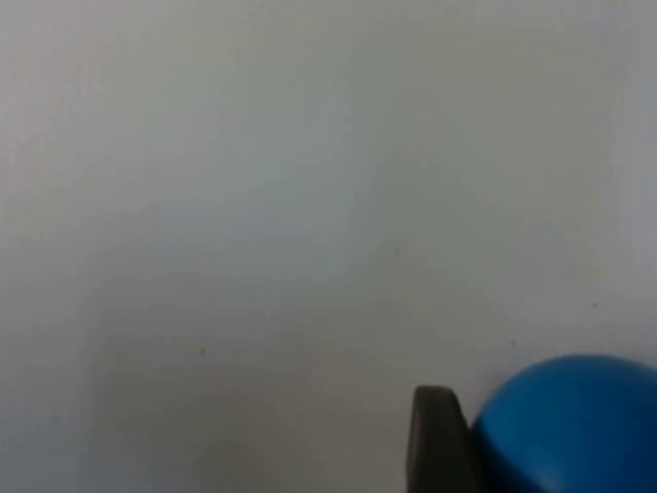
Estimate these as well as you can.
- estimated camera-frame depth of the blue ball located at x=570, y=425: 9 centimeters.
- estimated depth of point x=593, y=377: 10 centimeters.
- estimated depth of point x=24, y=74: 14 centimeters.
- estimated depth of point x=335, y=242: 14 centimeters.
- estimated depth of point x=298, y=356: 15 centimeters.
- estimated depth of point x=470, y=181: 14 centimeters.
